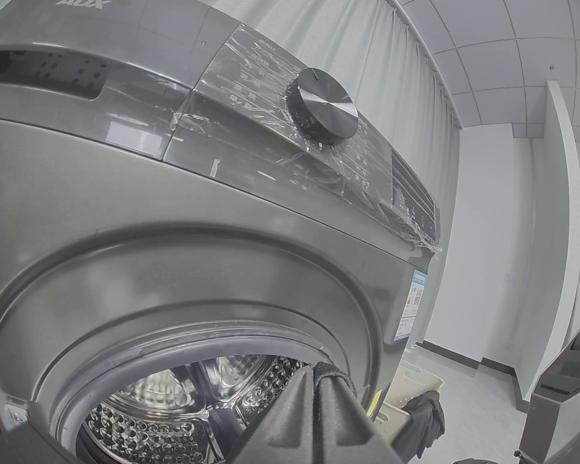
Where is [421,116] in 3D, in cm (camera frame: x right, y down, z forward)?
(104.8, -99.1, 140.0)

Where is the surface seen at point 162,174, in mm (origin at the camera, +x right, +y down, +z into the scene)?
(-69, -32, 102)

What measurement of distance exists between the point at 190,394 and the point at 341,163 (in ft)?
1.898

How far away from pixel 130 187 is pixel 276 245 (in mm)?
100

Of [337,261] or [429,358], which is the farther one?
[429,358]

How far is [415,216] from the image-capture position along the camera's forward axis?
24.6 centimetres

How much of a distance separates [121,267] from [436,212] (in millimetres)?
419

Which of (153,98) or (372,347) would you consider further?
(372,347)

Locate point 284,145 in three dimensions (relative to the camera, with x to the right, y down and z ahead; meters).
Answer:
(-0.005, -0.058, 0.135)

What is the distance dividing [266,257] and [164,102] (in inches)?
4.68

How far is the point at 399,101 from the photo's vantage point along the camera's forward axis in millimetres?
1208

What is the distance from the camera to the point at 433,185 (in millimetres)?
1567

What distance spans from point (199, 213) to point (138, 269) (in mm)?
50

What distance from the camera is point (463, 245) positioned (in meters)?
1.818

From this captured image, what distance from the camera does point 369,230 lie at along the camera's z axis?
7.77 inches

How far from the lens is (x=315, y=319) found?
18.7cm

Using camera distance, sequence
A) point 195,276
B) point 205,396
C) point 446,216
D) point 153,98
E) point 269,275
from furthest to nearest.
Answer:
point 446,216, point 205,396, point 269,275, point 195,276, point 153,98

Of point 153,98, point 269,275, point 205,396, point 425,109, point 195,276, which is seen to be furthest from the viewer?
point 425,109

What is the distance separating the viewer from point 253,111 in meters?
0.118

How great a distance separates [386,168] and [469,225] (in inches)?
97.30

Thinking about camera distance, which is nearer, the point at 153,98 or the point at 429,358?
the point at 153,98

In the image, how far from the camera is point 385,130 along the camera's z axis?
1.125 metres

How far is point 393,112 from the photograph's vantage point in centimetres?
116.6
